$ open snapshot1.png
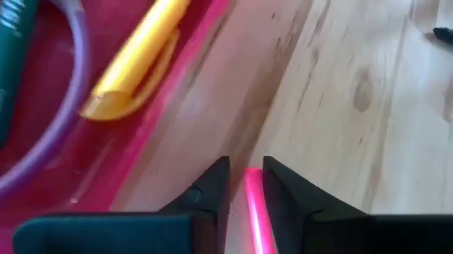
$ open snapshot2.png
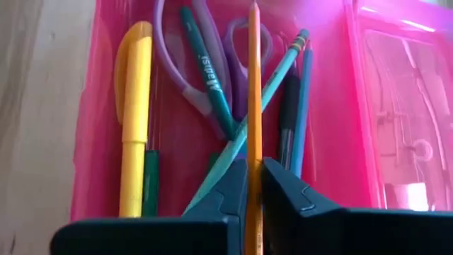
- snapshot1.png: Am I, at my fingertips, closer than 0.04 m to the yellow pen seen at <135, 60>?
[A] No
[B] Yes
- A
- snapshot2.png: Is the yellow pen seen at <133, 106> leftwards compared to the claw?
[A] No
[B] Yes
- B
